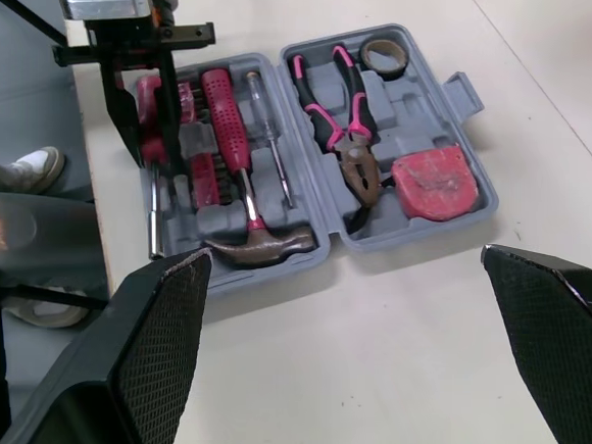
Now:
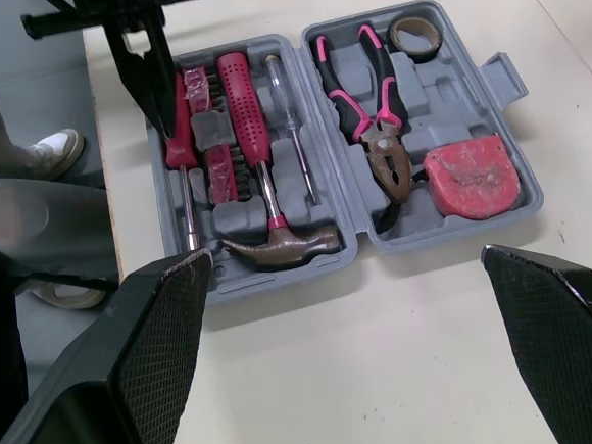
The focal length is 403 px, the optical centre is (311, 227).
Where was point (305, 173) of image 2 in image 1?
[282, 179]
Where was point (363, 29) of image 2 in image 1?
[337, 49]
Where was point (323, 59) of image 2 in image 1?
[299, 76]
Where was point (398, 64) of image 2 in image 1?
[368, 81]
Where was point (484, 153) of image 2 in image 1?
[445, 161]
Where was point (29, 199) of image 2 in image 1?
[15, 208]
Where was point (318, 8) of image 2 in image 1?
[295, 31]
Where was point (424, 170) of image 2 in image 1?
[391, 177]
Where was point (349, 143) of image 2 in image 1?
[323, 152]
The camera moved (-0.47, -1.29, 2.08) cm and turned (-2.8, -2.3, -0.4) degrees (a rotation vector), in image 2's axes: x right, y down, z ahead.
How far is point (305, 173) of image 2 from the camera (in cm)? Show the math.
Match in image 1: (282, 179)
Lens distortion: small
Without the rotation = (282, 179) rotated by (2.8, 2.3, 0.4) degrees = (298, 159)
Shift in y = 159 - 173 = -14 px
Pixels from centre = 159 - 227 = -68 px
Depth = (focal length · move down - pixels from centre · move ahead) / shift = (403 · (-1.29) - (-68) · 2.08) / (-14) = (-519.87 - (-141.44)) / (-14) = -378.43 / (-14) = 27.0 cm
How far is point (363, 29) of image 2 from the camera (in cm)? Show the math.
Match in image 1: (337, 49)
Lens distortion: small
Without the rotation = (337, 49) rotated by (2.8, 2.3, 0.4) degrees = (355, 24)
Shift in x = 355 - 363 = -8 px, too small to triangulate
Depth ≈ 31.8 cm
